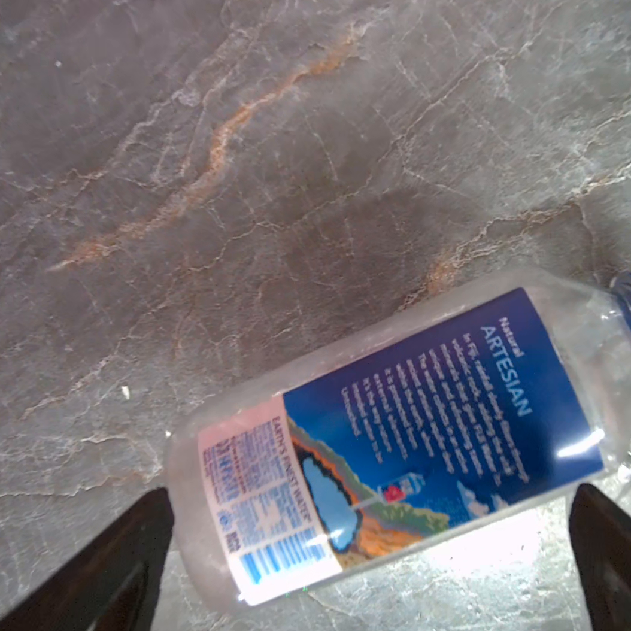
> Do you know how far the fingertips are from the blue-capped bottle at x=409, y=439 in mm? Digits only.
21
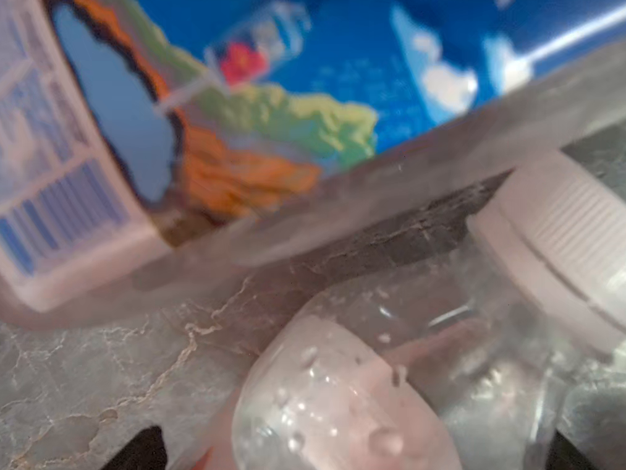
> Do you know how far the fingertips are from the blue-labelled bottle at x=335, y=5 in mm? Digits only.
87
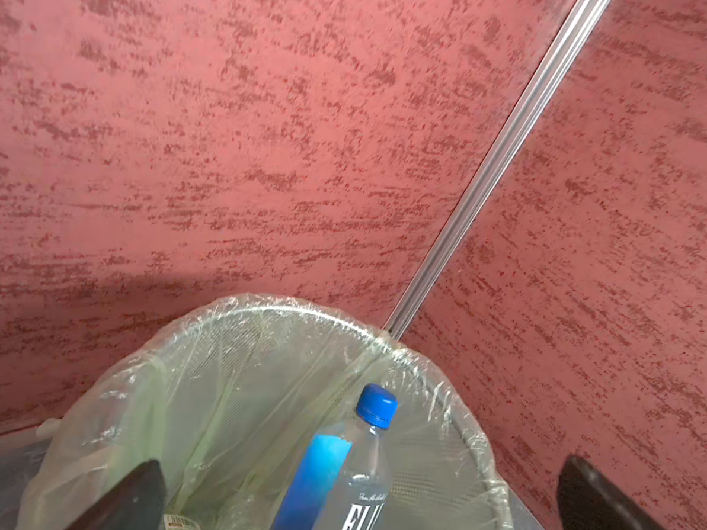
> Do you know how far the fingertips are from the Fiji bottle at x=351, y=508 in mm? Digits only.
182
